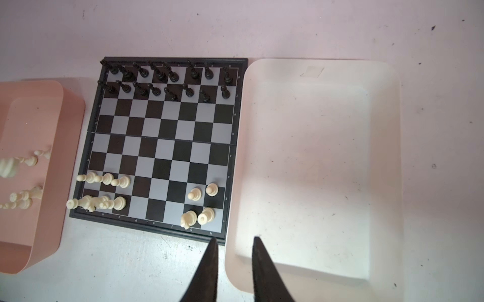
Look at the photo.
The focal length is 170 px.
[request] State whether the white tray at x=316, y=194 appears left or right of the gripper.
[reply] Right.
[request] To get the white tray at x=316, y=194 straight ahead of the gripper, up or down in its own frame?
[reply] Down.
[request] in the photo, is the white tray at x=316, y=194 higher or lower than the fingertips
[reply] Higher.
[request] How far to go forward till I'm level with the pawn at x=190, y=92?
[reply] 20.2 centimeters.
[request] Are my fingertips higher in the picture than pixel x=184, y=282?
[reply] Yes.
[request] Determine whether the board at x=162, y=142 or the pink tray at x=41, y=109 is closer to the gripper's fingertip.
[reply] The board.
